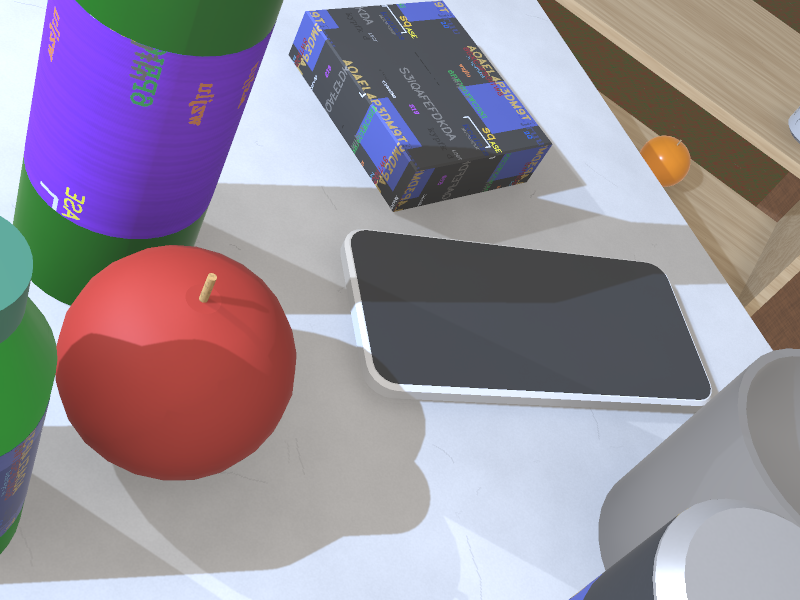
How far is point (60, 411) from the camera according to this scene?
12.70 inches

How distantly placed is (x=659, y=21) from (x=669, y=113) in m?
0.953

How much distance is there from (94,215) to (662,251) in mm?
273

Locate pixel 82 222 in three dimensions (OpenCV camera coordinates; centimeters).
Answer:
(-9.6, -2.3, 31.6)

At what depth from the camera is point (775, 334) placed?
1.733 metres

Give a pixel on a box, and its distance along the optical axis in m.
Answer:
(417, 101), 0.438 m

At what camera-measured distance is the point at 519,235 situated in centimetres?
45.2

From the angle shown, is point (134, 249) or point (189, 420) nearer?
point (189, 420)

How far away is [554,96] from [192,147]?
0.893 ft

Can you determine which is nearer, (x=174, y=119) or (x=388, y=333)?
(x=174, y=119)

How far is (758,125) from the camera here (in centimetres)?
129.8

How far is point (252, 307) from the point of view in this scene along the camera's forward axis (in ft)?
0.967

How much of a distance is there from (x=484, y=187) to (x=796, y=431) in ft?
0.542

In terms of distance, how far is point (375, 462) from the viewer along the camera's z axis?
0.355 m

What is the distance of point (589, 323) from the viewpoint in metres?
0.424

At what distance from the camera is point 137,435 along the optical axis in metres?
0.282

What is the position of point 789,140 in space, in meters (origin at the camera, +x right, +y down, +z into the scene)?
(0.486, -0.199, 1.304)

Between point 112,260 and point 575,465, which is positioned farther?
point 575,465
